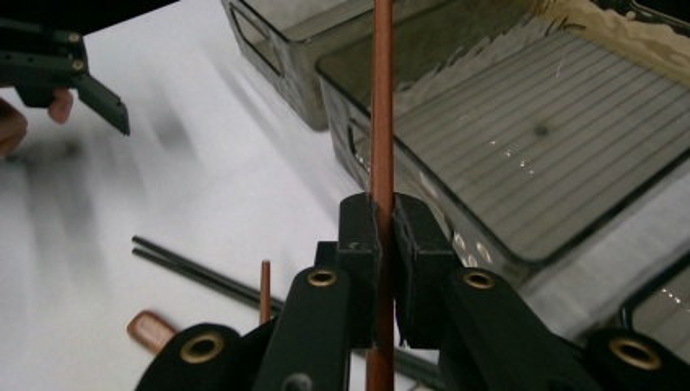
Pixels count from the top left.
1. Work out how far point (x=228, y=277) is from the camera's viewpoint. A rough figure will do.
214 millimeters
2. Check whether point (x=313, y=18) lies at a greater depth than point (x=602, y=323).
yes
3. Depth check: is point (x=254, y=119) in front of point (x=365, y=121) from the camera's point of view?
no
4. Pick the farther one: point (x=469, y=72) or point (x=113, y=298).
point (x=469, y=72)
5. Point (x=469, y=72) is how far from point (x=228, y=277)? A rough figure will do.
239 millimeters
